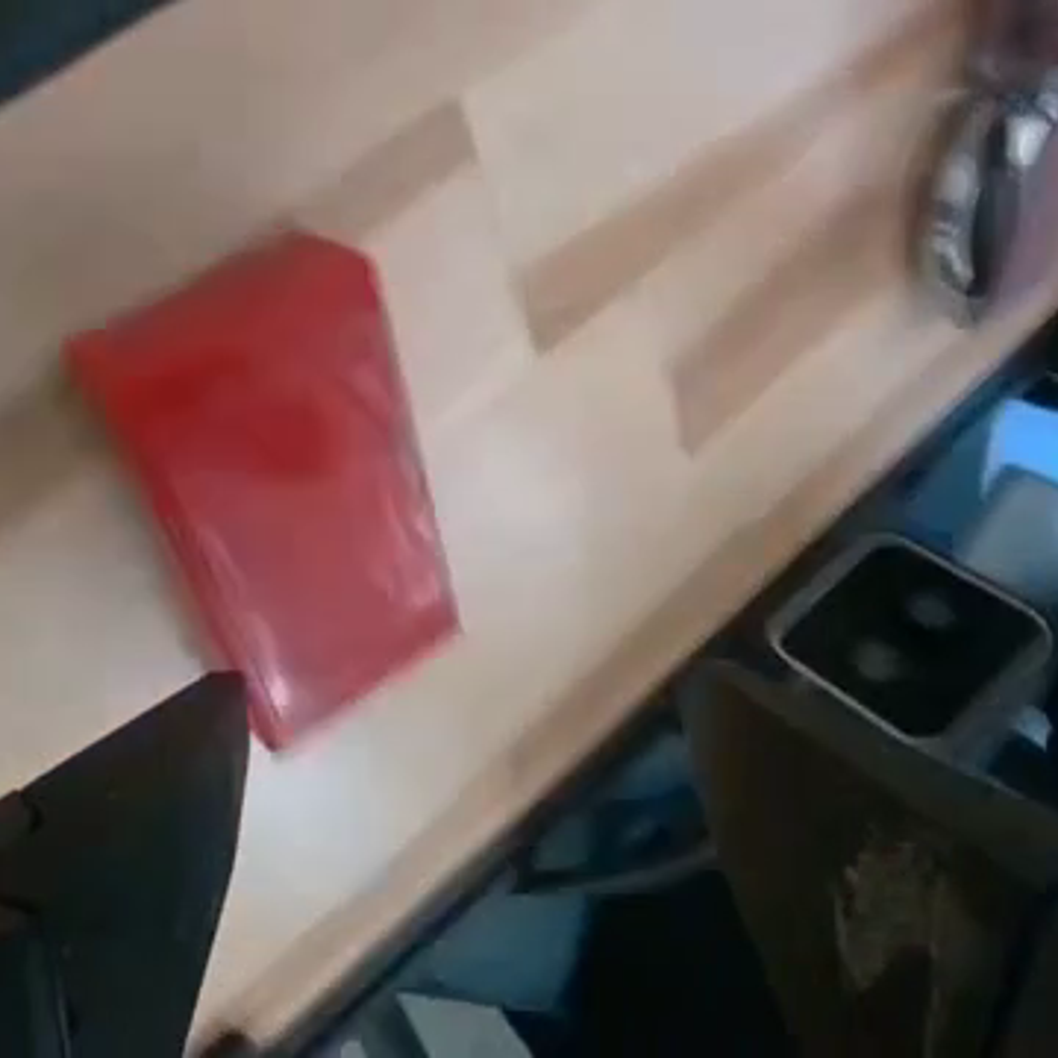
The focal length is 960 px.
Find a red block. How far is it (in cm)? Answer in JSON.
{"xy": [280, 480], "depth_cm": 11.6}
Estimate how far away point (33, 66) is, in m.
0.095
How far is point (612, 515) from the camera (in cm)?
18.5
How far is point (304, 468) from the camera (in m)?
0.118
